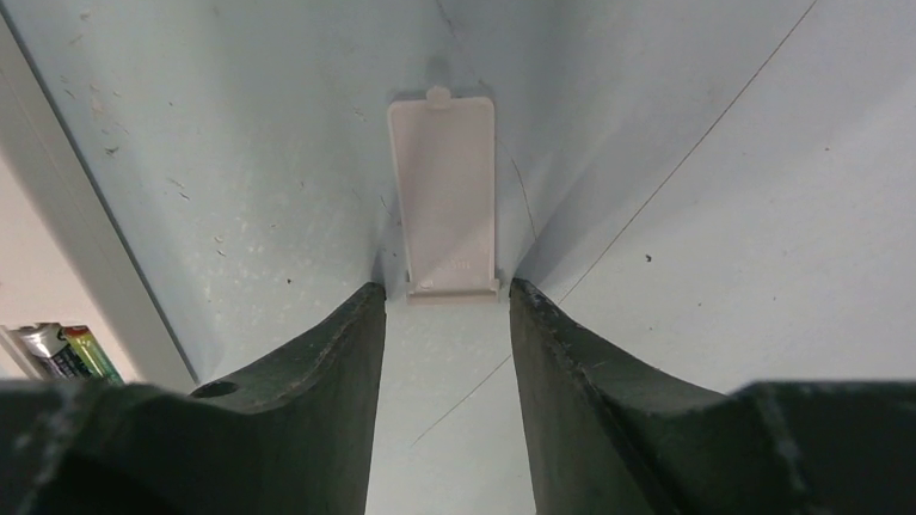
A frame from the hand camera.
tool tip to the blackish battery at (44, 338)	108 mm
